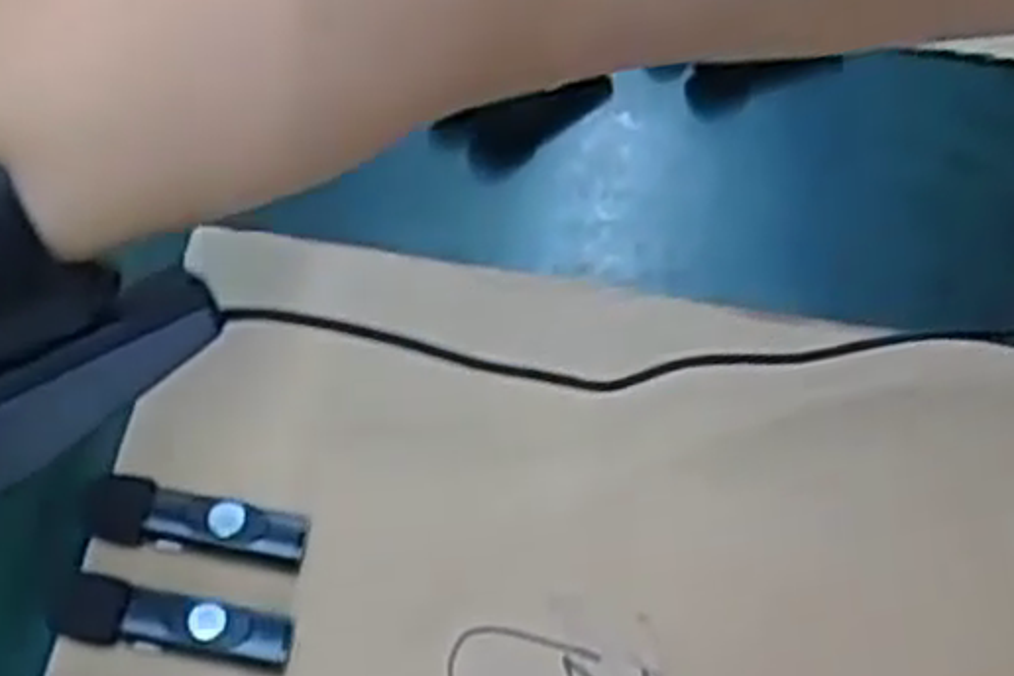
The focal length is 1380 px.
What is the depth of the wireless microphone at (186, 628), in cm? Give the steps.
Edge pixels: (54, 602), (292, 642)
Physical size parallel to the image plane ~ 6.6 cm
Size in the image = sqrt((292 - 54)**2 + (642 - 602)**2) = 241 px
Depth = focal length * physical size / size in the image = 1380 * 6.6 / 241 = 37.8 cm
